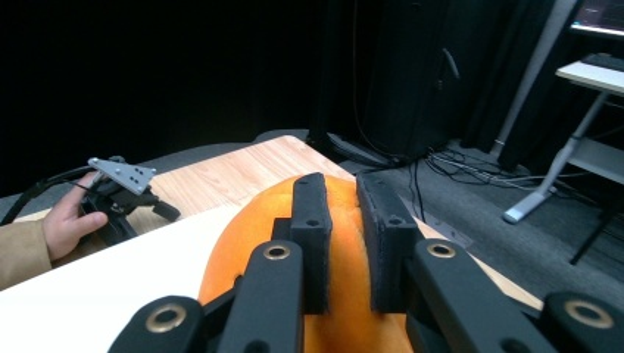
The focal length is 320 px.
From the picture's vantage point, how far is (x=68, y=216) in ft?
1.370

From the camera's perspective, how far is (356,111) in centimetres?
185.7

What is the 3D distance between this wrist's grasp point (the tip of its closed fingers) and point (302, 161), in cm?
61.4

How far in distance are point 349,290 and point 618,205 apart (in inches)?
69.06

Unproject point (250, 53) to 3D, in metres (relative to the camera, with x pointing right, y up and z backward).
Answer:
(-0.282, 0.572, -1.490)

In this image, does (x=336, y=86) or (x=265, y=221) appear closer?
(x=265, y=221)

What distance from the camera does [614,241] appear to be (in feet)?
5.089

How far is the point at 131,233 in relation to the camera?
0.441m

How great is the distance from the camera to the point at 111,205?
0.436 meters

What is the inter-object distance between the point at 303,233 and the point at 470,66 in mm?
2035

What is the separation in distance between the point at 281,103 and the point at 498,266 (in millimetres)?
1305

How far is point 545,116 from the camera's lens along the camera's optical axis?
6.054 feet

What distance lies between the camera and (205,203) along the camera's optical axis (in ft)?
1.914

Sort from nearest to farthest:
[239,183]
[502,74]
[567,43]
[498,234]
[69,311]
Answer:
1. [69,311]
2. [239,183]
3. [498,234]
4. [567,43]
5. [502,74]

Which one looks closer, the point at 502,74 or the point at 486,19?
the point at 486,19

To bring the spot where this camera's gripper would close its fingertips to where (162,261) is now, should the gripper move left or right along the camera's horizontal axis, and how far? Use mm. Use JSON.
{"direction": "left", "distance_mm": 163}

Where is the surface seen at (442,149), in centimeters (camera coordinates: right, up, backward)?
(88.5, 18.2, -216.1)

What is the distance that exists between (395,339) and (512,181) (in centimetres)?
217.3

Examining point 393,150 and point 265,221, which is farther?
point 393,150

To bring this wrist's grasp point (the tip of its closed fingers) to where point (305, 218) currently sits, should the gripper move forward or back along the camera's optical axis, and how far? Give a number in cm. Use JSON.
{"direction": "back", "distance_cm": 3.3}

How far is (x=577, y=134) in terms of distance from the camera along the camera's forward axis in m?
1.583

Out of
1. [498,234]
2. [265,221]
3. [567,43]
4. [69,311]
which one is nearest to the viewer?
[265,221]

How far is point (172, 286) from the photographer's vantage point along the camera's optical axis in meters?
0.339

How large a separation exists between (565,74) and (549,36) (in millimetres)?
515

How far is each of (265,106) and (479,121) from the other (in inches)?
56.26

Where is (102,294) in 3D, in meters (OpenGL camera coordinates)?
(-0.200, -0.114, -0.303)

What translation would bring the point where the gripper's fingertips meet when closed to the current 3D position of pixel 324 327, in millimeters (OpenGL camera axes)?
(-5, -32, 31)
